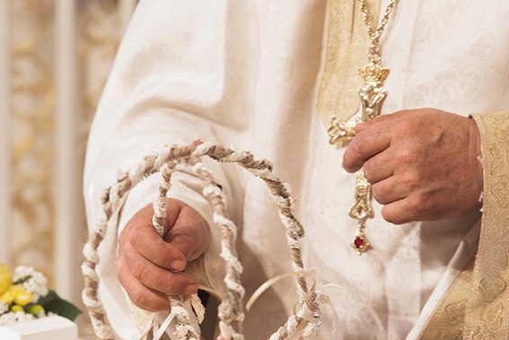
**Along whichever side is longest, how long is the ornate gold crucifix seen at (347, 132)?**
16.3 centimetres

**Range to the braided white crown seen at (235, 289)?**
77.9 centimetres

